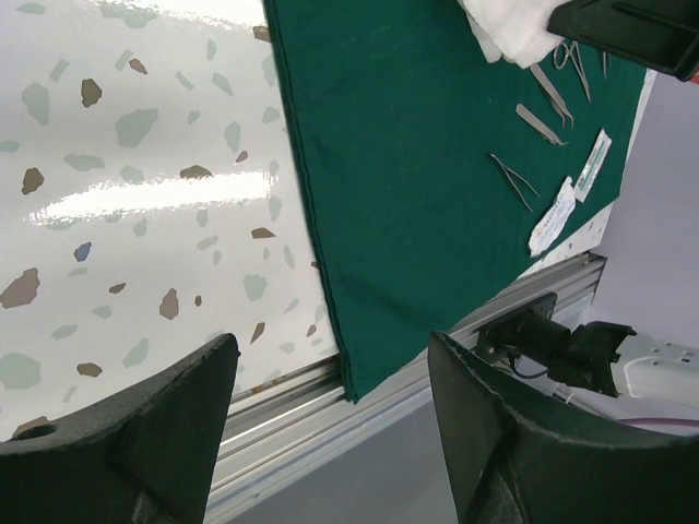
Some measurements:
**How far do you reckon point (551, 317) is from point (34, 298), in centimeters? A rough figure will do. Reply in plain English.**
Straight-line distance, point (551, 317) to point (34, 298): 66 cm.

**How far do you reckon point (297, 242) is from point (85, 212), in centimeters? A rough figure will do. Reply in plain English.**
Straight-line distance, point (297, 242) to point (85, 212): 13 cm.

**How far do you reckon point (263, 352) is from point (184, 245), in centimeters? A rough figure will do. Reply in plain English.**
Straight-line distance, point (263, 352) to point (184, 245): 11 cm.

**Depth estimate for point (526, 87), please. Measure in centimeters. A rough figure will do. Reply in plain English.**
Measured from the camera, point (526, 87) is 42 cm away.

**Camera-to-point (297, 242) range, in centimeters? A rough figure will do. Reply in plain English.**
Relative to the camera, point (297, 242) sits at a depth of 31 cm.

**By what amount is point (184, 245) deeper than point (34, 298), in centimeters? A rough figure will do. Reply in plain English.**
Seen from the camera, point (184, 245) lies further off than point (34, 298) by about 4 cm.

